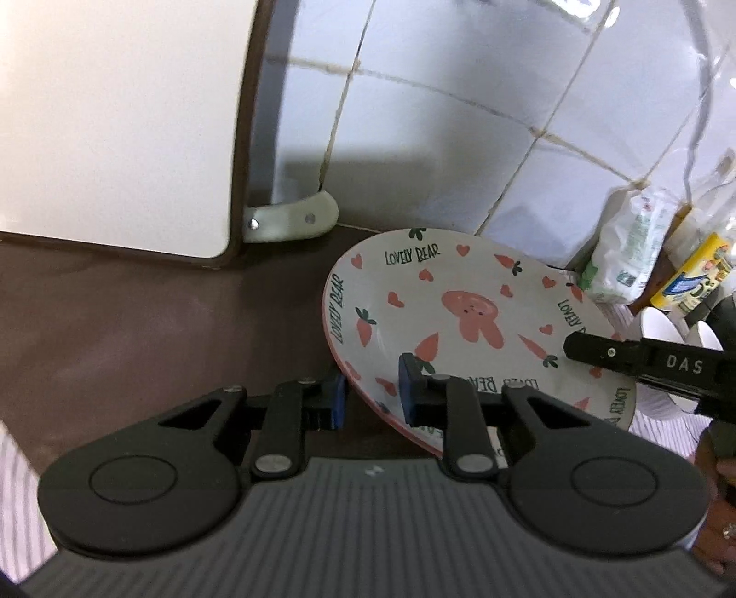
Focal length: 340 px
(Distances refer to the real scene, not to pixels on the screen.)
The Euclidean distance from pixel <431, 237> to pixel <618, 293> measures 24.1 cm.
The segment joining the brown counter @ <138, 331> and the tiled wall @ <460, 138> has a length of 25.9 cm.
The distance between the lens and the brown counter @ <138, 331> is 17.4 cm.
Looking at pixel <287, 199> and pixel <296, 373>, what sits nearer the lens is pixel <296, 373>.
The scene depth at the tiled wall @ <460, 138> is 23.7 cm.
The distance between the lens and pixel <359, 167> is 25.4 cm.
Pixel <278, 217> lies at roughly 23.5 cm from the camera.
